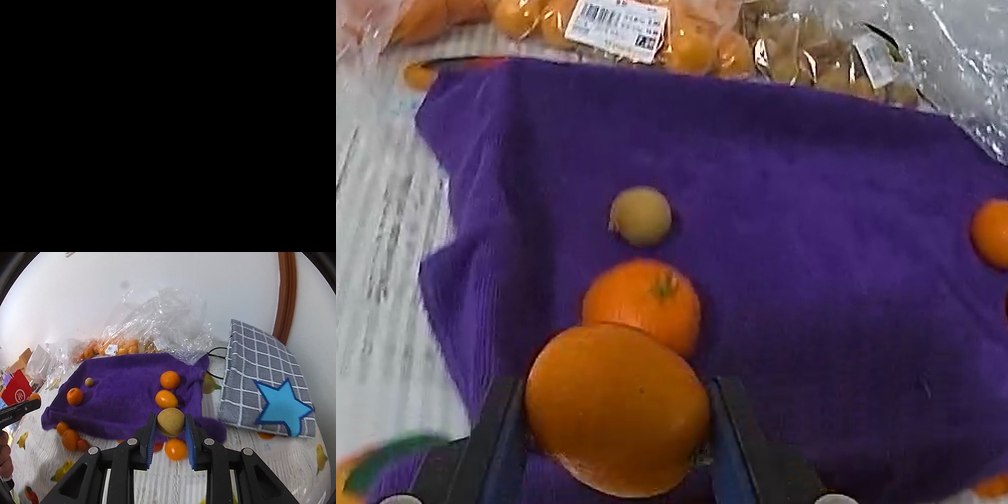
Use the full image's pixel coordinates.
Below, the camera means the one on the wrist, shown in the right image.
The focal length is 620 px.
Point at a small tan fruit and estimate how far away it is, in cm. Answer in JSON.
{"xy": [642, 212], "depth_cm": 25.8}
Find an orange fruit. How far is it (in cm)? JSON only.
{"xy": [616, 409], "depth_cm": 10.3}
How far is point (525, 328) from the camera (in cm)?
21.1
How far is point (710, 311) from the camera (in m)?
0.251
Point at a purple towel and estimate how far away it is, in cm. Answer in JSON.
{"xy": [804, 243], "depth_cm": 28.8}
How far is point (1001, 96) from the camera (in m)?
0.337
